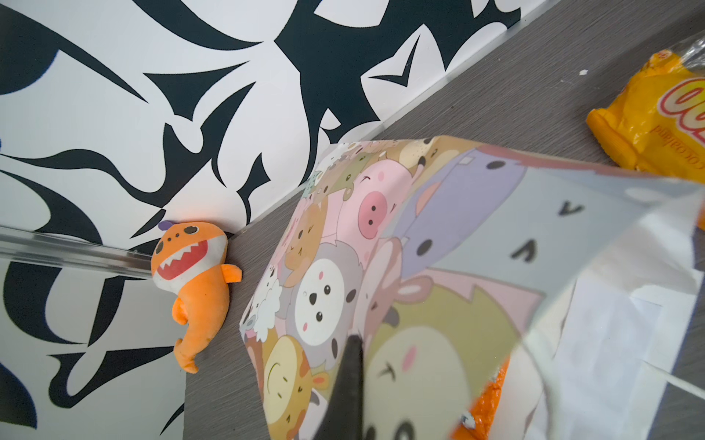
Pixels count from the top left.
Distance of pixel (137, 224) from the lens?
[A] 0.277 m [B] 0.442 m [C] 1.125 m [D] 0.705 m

B

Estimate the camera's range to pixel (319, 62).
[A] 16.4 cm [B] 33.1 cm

B

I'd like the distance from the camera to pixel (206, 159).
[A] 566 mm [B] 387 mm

B

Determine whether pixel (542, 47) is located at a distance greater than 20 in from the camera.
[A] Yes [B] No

B

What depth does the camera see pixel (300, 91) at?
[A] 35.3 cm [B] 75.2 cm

A

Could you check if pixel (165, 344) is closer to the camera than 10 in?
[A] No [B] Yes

A

